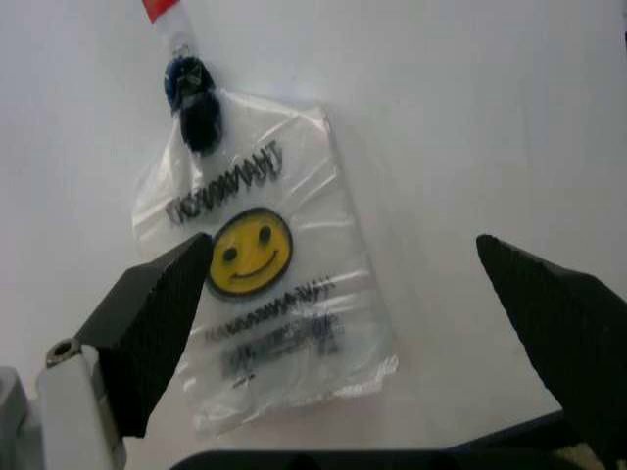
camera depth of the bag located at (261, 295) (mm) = 461
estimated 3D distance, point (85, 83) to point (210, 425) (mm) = 419
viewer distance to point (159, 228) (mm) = 445
